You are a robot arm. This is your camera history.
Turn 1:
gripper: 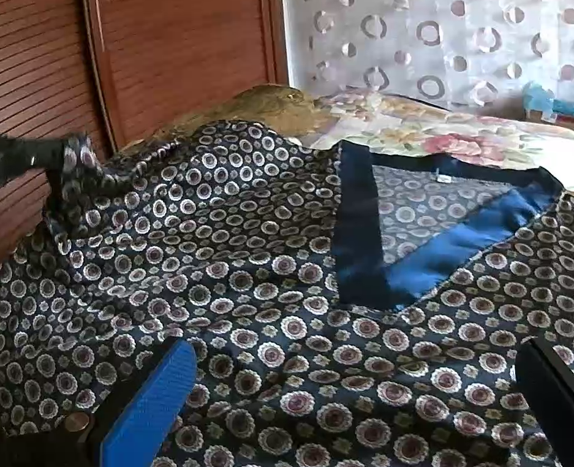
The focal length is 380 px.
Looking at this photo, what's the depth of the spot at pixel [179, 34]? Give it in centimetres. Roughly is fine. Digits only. 95
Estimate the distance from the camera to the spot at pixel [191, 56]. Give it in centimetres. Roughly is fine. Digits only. 101
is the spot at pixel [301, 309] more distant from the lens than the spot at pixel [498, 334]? Yes.
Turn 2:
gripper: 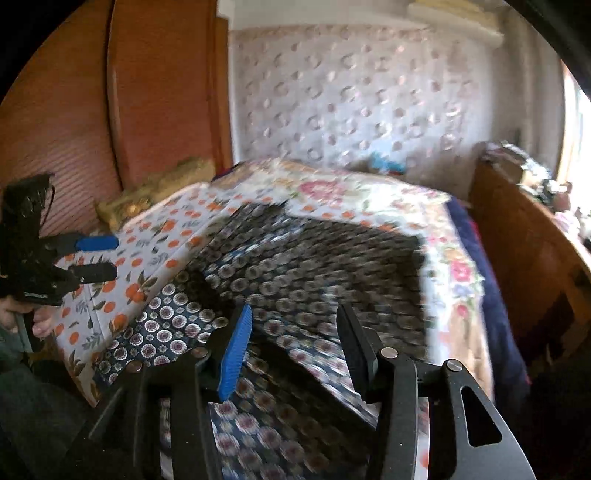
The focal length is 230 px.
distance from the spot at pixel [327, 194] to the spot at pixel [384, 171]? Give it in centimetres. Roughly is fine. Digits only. 89
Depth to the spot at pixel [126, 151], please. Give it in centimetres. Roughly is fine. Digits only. 70
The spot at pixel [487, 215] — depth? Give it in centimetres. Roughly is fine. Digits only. 133
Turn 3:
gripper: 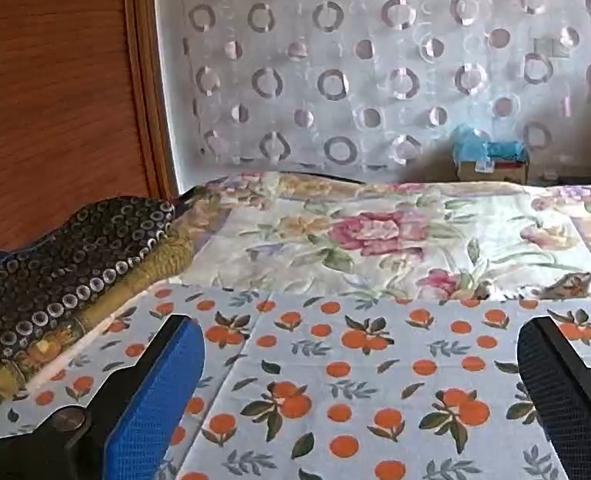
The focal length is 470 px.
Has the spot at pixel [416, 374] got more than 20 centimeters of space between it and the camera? Yes.
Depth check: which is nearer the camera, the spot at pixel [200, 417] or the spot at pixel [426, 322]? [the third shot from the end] spot at pixel [200, 417]
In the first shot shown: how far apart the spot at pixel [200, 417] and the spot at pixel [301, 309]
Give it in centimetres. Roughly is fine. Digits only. 9
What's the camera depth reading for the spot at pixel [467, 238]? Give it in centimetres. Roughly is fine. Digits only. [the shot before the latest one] 91
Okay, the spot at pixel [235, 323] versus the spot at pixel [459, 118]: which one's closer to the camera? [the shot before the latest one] spot at pixel [235, 323]
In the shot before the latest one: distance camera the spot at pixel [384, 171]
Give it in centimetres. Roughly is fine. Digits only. 178
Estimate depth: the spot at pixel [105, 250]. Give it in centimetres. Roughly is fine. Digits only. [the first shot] 31
